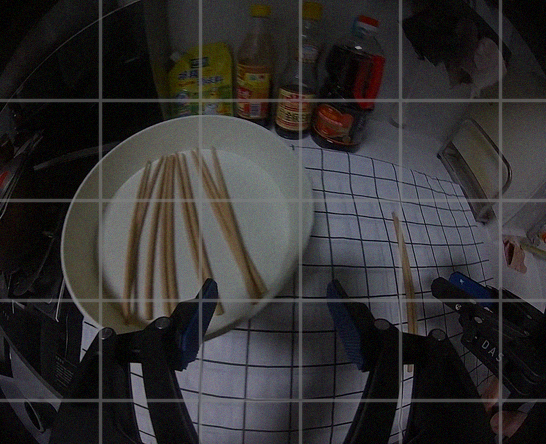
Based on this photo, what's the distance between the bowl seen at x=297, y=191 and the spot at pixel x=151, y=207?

Somewhere around 0.184 m.

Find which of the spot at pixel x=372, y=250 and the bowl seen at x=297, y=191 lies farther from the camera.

The spot at pixel x=372, y=250 is deeper.

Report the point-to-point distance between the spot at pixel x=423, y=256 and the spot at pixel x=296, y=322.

It comes to 0.221 m.

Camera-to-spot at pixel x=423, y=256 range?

0.259 m or so.

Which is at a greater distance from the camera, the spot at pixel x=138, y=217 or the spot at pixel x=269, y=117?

The spot at pixel x=269, y=117 is further away.

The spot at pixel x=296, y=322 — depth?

Close to 0.207 m.

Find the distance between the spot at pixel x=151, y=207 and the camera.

I'd say 0.237 m.

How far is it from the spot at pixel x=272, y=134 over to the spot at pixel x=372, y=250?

Looks like 0.197 m.

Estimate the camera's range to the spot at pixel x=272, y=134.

Roughly 0.234 m.

